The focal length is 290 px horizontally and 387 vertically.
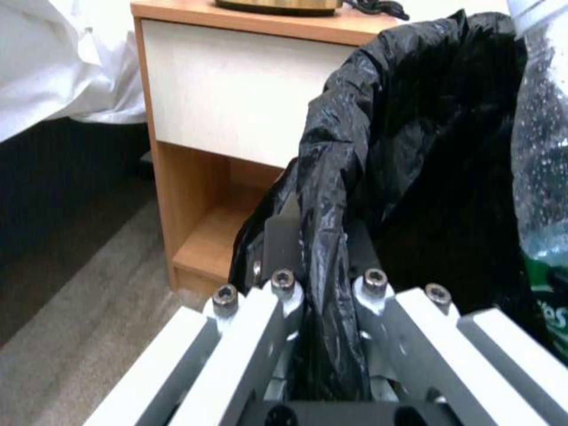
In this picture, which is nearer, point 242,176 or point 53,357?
point 53,357

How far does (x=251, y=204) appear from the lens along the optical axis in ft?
2.610

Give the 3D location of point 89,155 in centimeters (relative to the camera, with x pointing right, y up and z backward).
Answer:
(-34.9, 7.6, -51.7)

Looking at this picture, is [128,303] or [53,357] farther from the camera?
[128,303]

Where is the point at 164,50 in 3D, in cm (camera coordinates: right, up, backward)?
(-18.0, 18.5, -43.7)

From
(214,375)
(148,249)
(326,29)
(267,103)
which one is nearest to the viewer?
(214,375)

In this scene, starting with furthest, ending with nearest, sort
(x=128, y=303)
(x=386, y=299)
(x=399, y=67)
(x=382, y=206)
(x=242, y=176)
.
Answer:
(x=242, y=176) → (x=128, y=303) → (x=382, y=206) → (x=399, y=67) → (x=386, y=299)

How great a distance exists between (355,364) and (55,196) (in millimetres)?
555

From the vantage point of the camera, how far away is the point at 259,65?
40.6cm

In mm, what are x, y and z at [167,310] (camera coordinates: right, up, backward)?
(-247, -160, -619)

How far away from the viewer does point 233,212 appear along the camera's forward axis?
0.760 m

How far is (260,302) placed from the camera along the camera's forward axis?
0.267 feet

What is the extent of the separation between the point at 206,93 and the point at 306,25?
17.6cm

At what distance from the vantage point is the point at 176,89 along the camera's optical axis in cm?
45.9

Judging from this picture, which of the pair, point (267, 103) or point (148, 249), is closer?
point (267, 103)

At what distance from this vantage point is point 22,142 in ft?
1.321

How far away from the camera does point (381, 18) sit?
1.663ft

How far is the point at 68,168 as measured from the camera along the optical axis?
1.584 ft

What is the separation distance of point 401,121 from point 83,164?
54.6 cm

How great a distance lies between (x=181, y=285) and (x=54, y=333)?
0.799 ft

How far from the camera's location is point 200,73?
0.437 meters

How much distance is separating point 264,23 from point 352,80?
0.958 feet

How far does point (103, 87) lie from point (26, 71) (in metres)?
0.153
